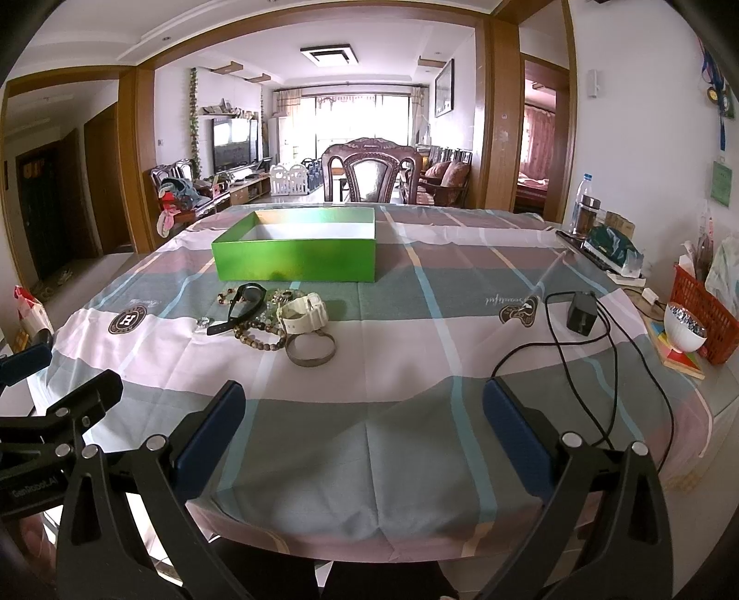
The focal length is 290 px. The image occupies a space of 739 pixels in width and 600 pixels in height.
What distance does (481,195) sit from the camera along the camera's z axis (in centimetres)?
221.3

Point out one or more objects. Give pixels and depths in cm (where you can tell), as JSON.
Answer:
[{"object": "white bowl", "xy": [683, 327]}, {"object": "red basket", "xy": [704, 314]}, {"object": "shiny green box", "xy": [295, 251], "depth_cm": 42.5}, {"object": "black charger", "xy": [580, 313], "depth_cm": 32.8}, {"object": "metal bangle", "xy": [310, 350]}, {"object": "black watch", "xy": [245, 302], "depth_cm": 40.3}]

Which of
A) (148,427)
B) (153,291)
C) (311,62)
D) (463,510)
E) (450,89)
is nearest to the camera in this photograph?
(463,510)

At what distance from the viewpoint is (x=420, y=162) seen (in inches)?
44.61

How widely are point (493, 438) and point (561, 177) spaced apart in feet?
11.491

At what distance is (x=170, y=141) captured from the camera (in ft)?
8.497

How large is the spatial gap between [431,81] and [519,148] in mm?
3723

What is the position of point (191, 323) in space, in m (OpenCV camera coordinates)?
(-0.249, 0.033, 0.351)

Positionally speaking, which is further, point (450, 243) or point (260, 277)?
point (450, 243)

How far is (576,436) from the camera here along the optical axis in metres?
0.060

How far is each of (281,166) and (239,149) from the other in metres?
0.870

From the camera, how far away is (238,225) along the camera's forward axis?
1.679ft

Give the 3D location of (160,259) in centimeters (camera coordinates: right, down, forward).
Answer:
(-49.4, -9.8, 55.1)

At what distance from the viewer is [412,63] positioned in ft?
11.617

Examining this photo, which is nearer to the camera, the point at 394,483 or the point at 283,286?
the point at 394,483

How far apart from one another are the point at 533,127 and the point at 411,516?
6209 millimetres

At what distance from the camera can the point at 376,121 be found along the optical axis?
16.836ft

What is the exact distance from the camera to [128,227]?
247.2 centimetres
